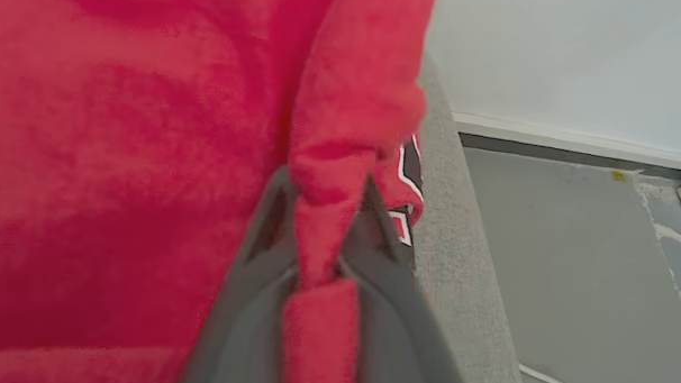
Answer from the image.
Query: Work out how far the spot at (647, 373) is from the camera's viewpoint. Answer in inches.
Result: Looks like 27.3 in.
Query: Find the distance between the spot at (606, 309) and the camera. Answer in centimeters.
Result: 71.5 cm or so.
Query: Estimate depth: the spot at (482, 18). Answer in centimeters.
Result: Roughly 49.1 cm from the viewpoint.
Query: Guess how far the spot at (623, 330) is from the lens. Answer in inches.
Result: About 27.9 in.
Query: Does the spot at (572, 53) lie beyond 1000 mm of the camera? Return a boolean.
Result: False
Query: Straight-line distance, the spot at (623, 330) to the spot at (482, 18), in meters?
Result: They're about 0.462 m apart.
